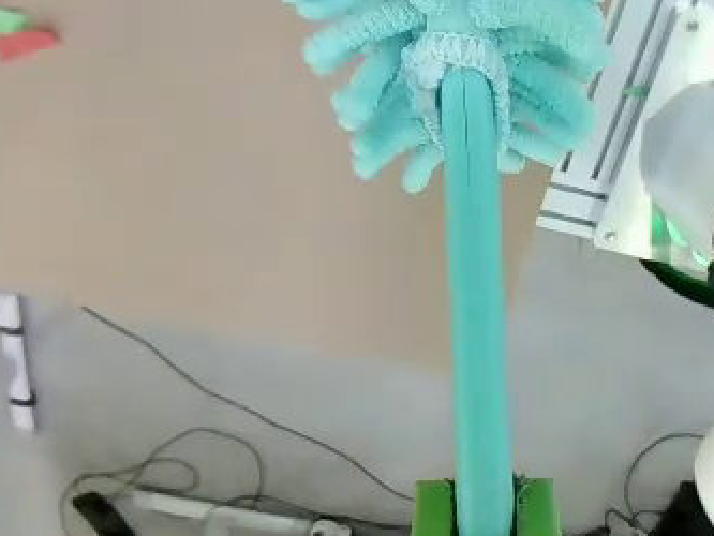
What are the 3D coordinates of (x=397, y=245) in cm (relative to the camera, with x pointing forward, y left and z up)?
(57.4, -3.0, 1.7)

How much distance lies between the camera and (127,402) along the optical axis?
1853mm

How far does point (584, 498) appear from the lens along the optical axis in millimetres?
1897

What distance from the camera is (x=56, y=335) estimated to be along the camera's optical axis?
1.761 metres

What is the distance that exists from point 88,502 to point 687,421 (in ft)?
5.296

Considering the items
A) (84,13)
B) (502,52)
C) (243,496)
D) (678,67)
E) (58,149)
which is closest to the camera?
(502,52)

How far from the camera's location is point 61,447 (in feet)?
6.432

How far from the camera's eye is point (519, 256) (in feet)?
1.875

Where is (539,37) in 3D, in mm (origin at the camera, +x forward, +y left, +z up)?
(143, -34, 45)

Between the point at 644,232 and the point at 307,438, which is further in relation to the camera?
the point at 307,438

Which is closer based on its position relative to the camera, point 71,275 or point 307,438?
point 71,275

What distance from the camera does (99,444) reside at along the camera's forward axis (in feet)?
6.358

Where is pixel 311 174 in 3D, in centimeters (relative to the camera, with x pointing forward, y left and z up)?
(54.9, 3.2, 6.6)

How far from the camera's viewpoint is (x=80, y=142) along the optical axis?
547 mm

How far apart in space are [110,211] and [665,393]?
4.869 ft

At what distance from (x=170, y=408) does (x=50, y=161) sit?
1.375m

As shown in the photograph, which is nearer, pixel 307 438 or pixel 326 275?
pixel 326 275

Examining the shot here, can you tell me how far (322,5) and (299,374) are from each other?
162.9cm

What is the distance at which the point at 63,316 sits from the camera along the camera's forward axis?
173.2cm

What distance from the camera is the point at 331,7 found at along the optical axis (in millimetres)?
158

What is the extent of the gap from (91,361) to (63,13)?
1.425 metres

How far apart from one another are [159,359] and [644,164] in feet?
4.470

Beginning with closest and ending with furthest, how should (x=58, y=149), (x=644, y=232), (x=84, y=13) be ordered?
1. (x=84, y=13)
2. (x=58, y=149)
3. (x=644, y=232)
